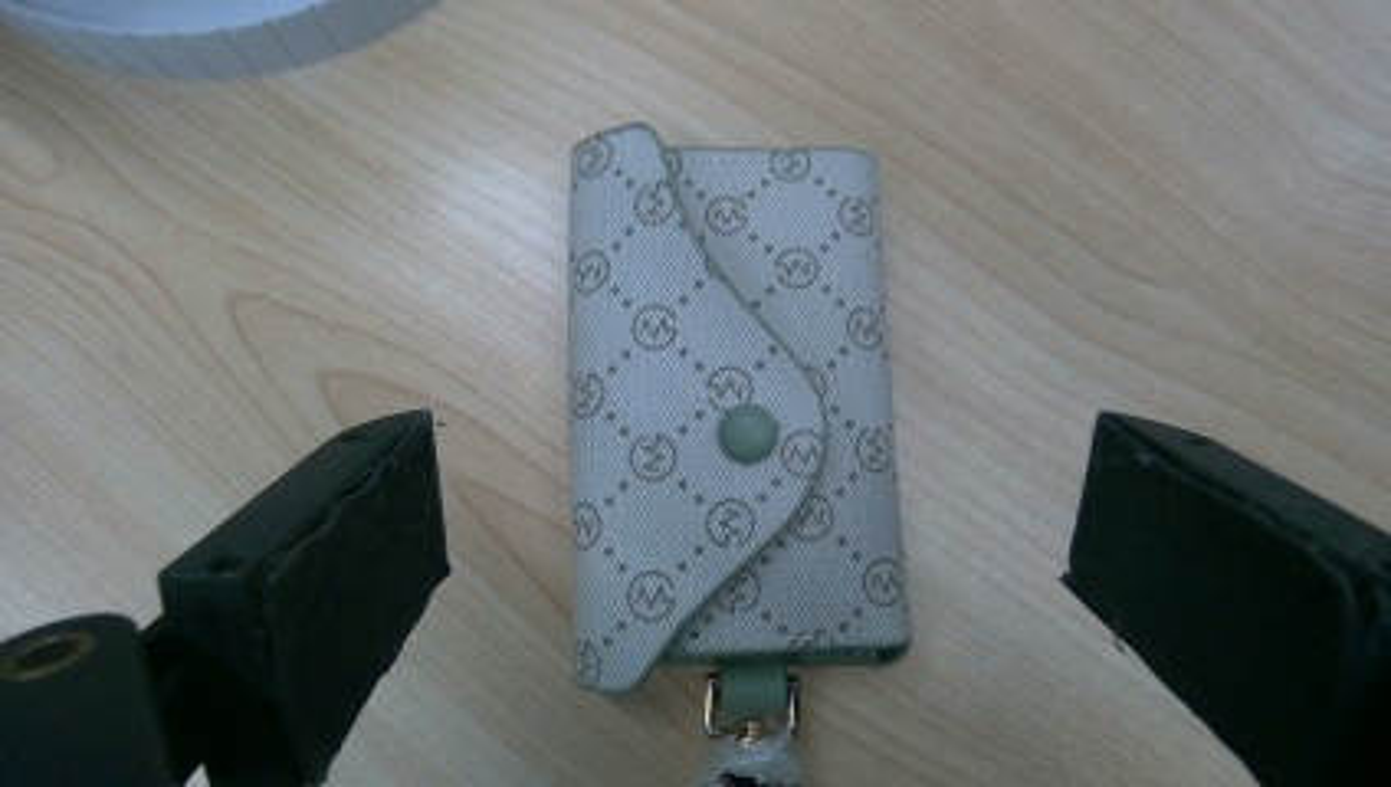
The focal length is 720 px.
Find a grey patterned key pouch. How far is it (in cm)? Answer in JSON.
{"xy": [733, 408], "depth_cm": 12.9}
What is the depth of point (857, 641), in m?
0.128
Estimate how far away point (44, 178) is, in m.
0.165
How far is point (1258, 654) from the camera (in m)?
0.067
